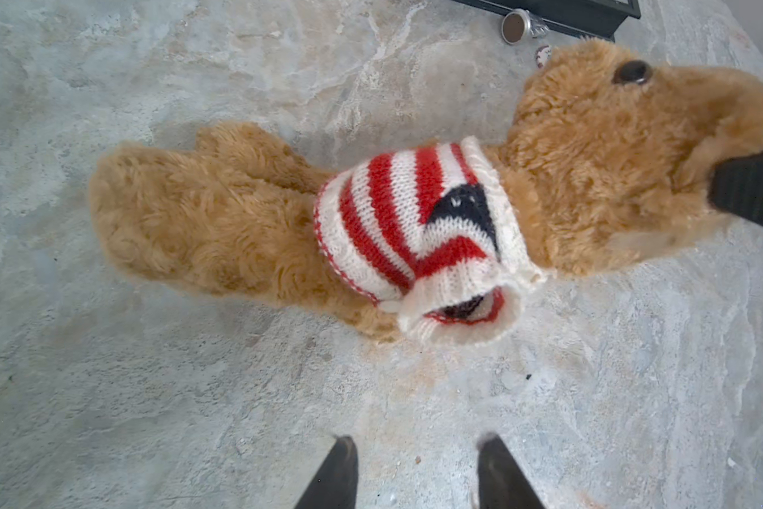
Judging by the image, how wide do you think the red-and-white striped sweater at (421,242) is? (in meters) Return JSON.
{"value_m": 0.072}

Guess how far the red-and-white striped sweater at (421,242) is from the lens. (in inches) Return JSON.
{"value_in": 5.5}

